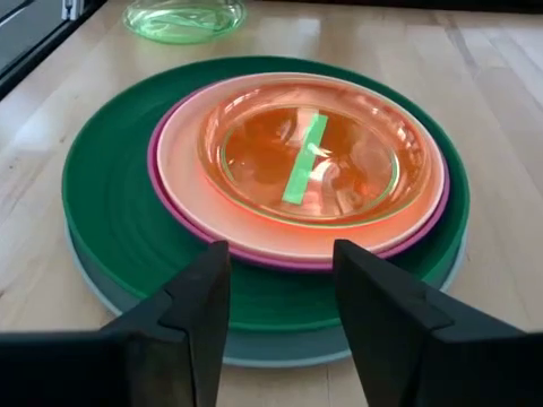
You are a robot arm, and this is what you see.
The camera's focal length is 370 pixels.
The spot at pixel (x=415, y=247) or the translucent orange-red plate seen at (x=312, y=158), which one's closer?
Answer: The spot at pixel (x=415, y=247)
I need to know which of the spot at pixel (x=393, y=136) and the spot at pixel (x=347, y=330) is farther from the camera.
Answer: The spot at pixel (x=393, y=136)
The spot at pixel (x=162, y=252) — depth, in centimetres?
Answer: Approx. 20.2 centimetres
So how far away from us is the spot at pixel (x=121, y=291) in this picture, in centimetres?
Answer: Approx. 17.0 centimetres
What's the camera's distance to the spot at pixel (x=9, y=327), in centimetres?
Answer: Approx. 18.7 centimetres
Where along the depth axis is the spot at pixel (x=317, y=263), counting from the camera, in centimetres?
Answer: Approx. 18.4 centimetres
